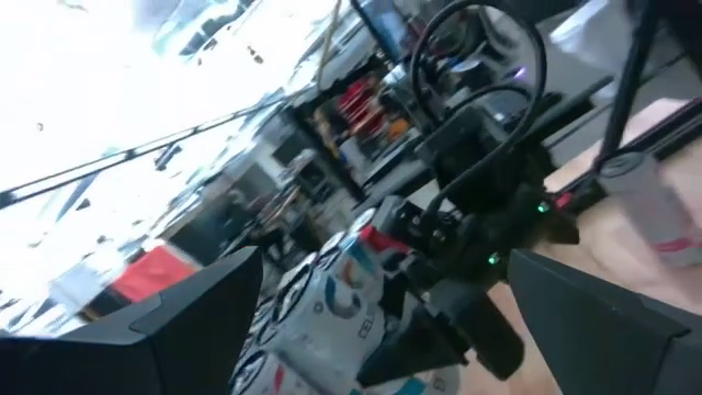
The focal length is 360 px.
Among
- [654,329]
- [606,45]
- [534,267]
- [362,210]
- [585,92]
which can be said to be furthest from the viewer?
[606,45]

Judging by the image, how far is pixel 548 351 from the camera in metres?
0.09

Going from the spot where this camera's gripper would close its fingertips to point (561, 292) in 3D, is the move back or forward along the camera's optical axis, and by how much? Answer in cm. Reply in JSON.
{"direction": "back", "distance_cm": 2.7}

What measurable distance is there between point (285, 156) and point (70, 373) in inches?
212.25

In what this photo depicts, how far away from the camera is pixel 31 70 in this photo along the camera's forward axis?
9.523ft

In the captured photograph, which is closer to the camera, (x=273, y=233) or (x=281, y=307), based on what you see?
(x=281, y=307)

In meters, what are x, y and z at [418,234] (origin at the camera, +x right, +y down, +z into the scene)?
(0.049, 0.025, 0.271)

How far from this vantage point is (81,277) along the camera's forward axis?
4346mm

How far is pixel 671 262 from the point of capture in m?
0.43

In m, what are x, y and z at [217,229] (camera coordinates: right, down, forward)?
(-1.651, 0.352, 4.294)

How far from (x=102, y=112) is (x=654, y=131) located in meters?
4.25

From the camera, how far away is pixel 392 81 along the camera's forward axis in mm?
512

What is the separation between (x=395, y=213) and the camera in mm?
266

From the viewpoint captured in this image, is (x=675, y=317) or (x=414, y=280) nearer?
(x=675, y=317)

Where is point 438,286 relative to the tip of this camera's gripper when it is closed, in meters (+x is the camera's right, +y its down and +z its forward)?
(0.045, 0.038, 0.125)

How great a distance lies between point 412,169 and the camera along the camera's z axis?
1080 mm

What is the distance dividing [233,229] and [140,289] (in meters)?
1.50

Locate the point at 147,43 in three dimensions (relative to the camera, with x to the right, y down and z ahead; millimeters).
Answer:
(-2070, -1577, 3525)

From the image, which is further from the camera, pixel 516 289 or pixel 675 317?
pixel 516 289

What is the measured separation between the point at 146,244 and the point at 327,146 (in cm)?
448.9

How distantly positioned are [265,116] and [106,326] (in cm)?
548.8

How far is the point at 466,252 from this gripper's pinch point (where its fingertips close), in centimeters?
18.7

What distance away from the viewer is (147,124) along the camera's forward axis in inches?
153.74

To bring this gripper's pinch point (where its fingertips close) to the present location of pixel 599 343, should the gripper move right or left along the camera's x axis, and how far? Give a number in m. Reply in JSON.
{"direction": "right", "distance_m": 0.040}

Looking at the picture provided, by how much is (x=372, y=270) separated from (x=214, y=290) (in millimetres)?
386

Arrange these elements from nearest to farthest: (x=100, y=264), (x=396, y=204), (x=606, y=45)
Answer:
1. (x=396, y=204)
2. (x=606, y=45)
3. (x=100, y=264)

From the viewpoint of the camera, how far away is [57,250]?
13.876 feet
